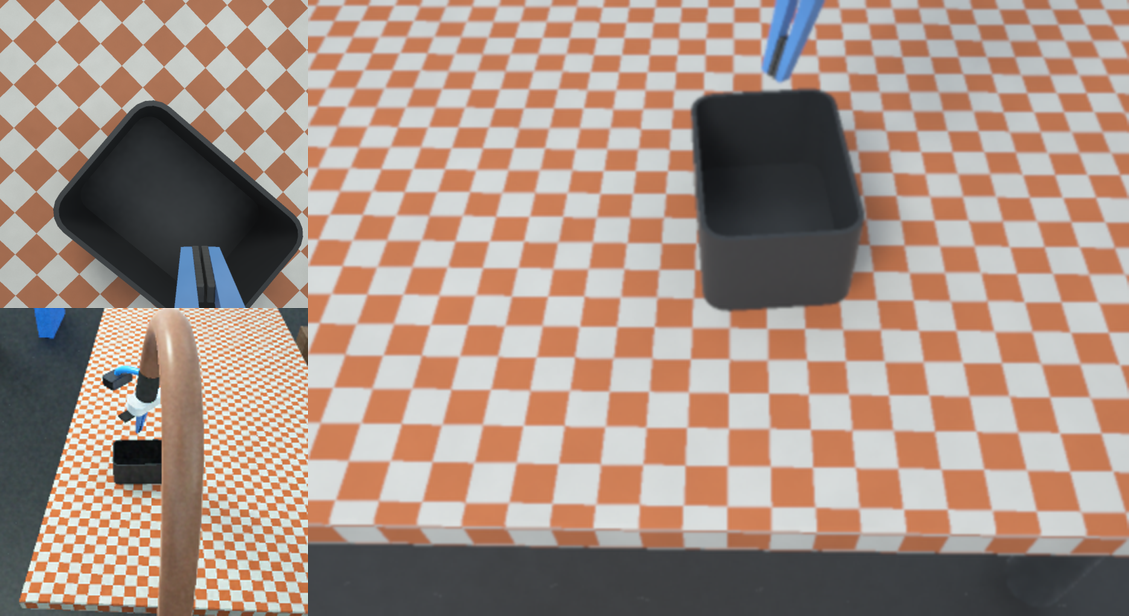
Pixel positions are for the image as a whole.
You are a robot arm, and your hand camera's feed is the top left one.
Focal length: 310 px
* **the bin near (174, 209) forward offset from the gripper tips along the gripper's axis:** 113 millimeters.
